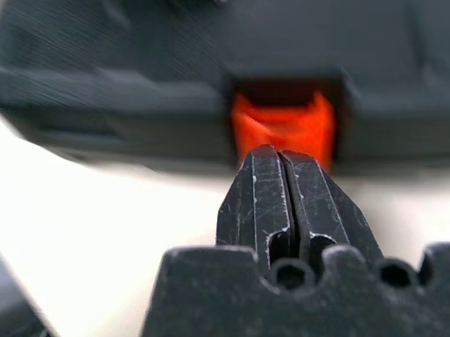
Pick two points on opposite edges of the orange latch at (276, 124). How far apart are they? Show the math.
Actual size ≈ 3.3 cm
Endpoints: (231, 118), (335, 132)
Size in pixels = √((335 - 231)² + (132 - 118)²) = 105 px
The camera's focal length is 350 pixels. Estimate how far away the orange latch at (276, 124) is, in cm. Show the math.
Distance from the camera = focal length · actual size / size in pixels = 350 · 3.3 / 105 = 11.0 cm
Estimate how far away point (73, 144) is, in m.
0.130
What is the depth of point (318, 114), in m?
0.101
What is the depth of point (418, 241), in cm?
13.2
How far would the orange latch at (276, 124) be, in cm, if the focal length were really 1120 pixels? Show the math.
Distance from the camera = focal length · actual size / size in pixels = 1120 · 3.3 / 105 = 35.2 cm
